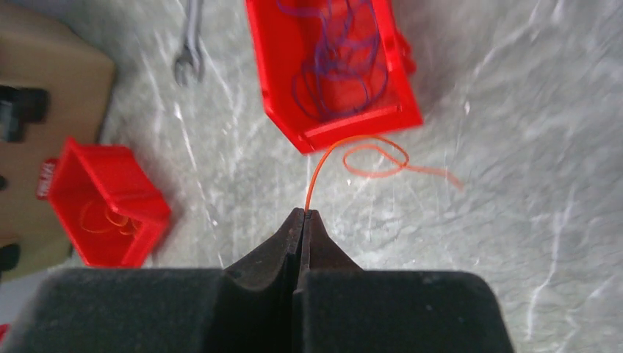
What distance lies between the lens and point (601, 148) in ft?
0.77

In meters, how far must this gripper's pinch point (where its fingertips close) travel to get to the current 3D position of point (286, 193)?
0.22

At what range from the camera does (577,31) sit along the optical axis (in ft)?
0.78

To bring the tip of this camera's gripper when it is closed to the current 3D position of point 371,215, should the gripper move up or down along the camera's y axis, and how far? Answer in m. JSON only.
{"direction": "down", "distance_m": 0.022}

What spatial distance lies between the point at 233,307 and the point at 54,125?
1.865ft

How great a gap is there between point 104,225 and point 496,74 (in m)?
0.55

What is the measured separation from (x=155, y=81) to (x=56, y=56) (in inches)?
4.69

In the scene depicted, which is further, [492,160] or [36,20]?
[36,20]

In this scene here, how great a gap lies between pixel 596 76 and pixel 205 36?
1.340ft

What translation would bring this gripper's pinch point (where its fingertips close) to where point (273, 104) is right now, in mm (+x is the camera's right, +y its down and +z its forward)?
(-32, -80, 125)

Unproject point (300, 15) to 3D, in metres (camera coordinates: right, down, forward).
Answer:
(-0.018, -0.168, 0.336)

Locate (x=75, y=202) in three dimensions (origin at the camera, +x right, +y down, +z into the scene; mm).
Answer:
(-374, 43, 488)

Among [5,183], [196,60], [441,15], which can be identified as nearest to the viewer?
[441,15]

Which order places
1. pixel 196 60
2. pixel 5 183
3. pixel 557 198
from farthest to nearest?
pixel 5 183 > pixel 196 60 > pixel 557 198

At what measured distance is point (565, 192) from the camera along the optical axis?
0.809ft

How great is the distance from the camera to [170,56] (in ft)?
1.46

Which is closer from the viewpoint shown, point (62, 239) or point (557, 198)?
point (557, 198)

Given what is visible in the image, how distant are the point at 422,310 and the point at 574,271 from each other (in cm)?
29.6

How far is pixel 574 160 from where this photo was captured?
0.796 feet

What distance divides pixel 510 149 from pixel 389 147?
3.98 inches

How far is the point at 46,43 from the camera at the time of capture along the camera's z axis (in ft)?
1.33

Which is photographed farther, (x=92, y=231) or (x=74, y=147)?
(x=92, y=231)

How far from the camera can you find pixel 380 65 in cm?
30.2

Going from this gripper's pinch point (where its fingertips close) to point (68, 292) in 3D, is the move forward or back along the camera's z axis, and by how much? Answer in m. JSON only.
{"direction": "back", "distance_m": 0.118}

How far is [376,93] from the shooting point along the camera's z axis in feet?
1.01

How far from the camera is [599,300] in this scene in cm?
24.1

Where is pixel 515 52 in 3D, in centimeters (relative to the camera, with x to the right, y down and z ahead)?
(16.0, -9.9, 25.5)
